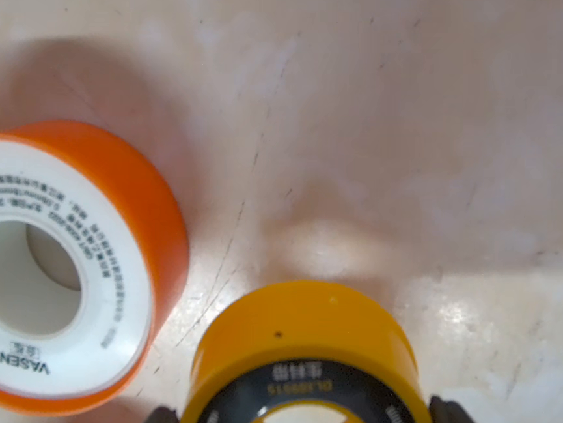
Looking through the camera, the point at (340, 35) is about 10.6 cm away.
From the lens, the point at (250, 60) is about 11.1 cm away.
The point at (71, 390) appears at a camera distance of 12.3 cm.
Looking through the camera, the point at (360, 249) is about 12.4 cm away.
